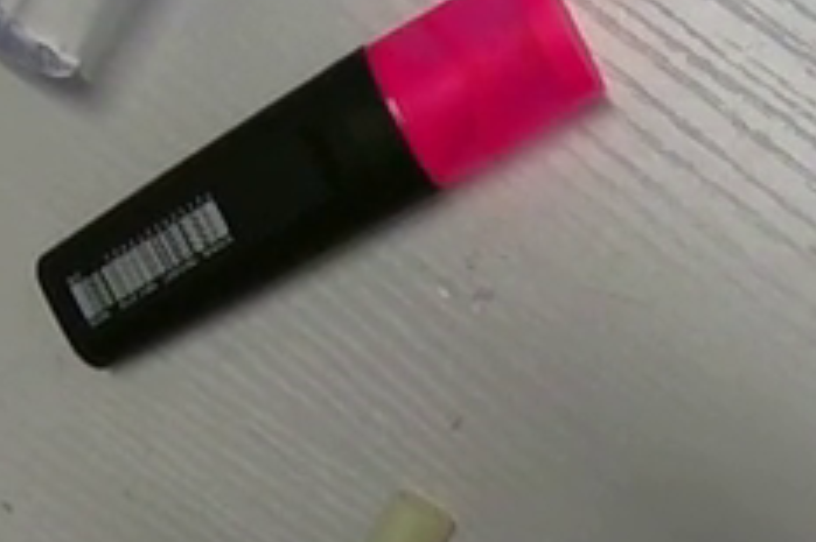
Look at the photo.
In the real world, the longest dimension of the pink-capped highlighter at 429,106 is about 10.4 cm.
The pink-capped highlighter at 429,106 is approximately 2.5 cm in width.
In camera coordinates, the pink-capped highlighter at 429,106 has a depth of 22.6 cm.
